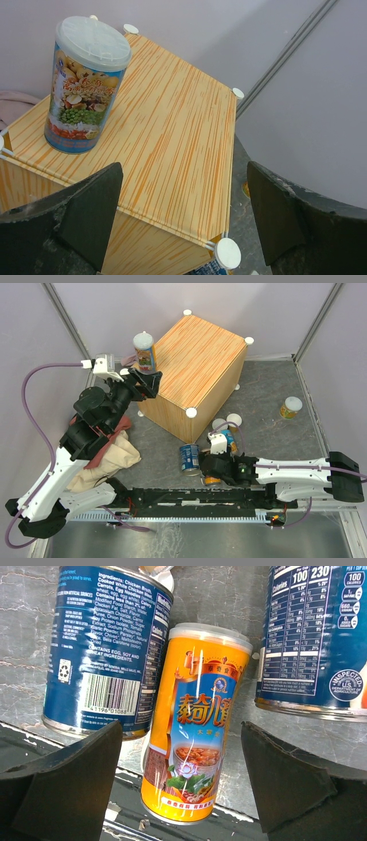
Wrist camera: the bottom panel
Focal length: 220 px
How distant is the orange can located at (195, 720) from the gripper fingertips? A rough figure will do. It measures 12 millimeters.
